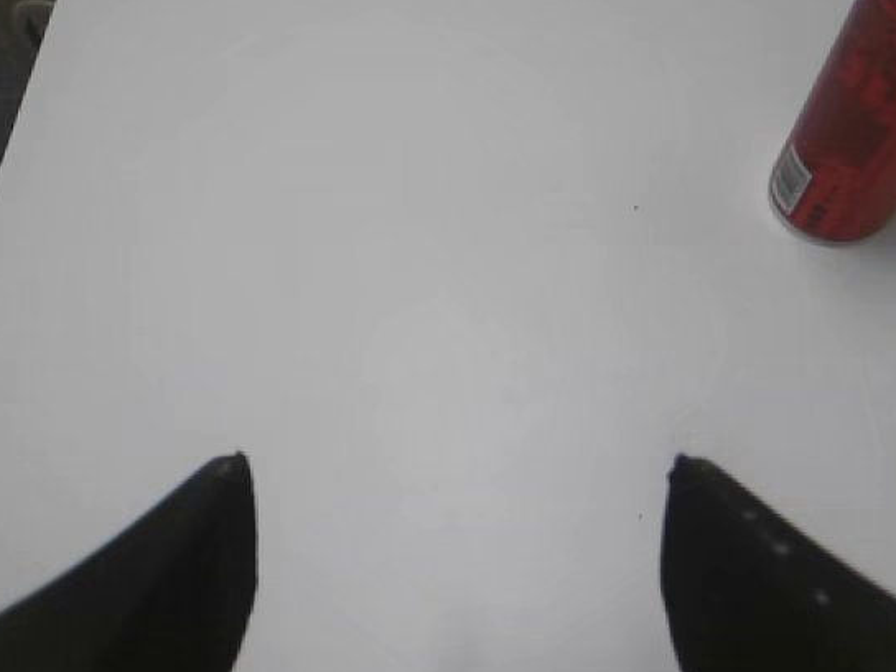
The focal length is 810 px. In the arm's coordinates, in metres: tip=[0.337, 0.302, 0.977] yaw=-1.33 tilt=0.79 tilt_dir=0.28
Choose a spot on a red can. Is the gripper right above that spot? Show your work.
Red can: pixel (883, 114)
Where the gripper would land: (466, 615)
Error right in the image ≈ 0.153 m
Error up in the image ≈ 0.165 m
Image right, in the arm's axes = (cos(yaw), sin(yaw)) = (cos(-1.33), sin(-1.33)) = (0.238, -0.971)
Image up, in the arm's axes = (-sin(yaw), cos(yaw)) = (0.971, 0.238)
Move = error right × image right + error up × image up = 0.153 × (0.238, -0.971) + 0.165 × (0.971, 0.238) = (0.197, -0.109) m
Goal = tip + move = (0.337, 0.302) + (0.197, -0.109) = (0.534, 0.193) m
Length of the move = √(0.197² + (-0.109)²) = 0.225 m
Lined up (within 0.02 m)? 0.225 ≥ 0.02, so no
